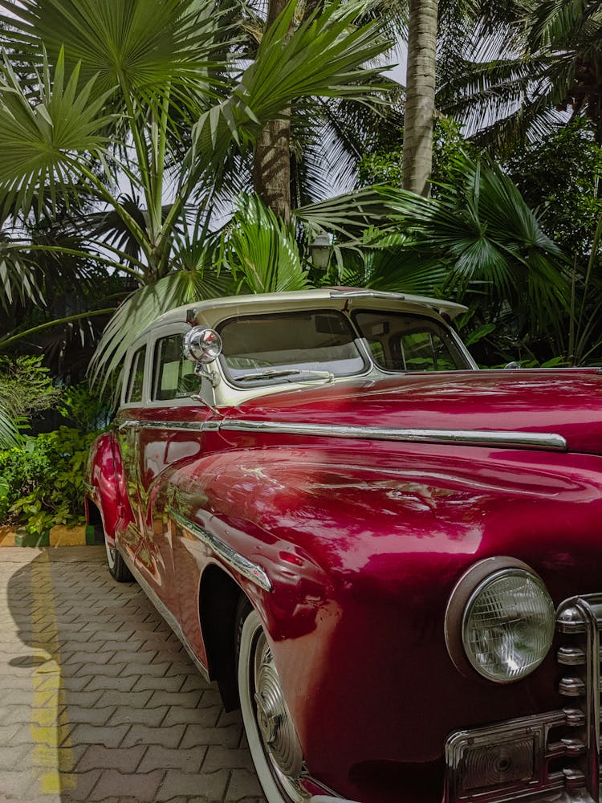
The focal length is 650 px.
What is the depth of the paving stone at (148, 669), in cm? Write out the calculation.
Edges: (122, 670), (169, 670)
Physical size ≈ 21.6 cm
Size in pixels = 169 - 122 = 47 px
Depth = focal length · physical size / size in pixels = 650 · 21.6 / 47 = 298.7 cm
